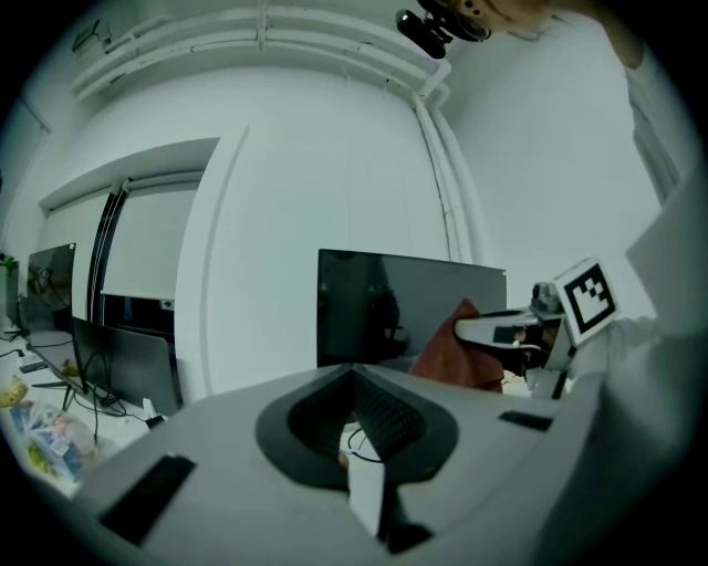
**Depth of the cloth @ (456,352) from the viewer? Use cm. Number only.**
18.8

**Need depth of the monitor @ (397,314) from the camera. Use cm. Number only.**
33.8

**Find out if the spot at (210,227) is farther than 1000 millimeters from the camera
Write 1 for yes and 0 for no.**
0

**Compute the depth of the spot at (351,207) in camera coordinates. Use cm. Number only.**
61.2

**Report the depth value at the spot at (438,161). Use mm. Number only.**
754

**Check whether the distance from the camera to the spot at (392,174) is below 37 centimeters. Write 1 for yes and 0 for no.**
0

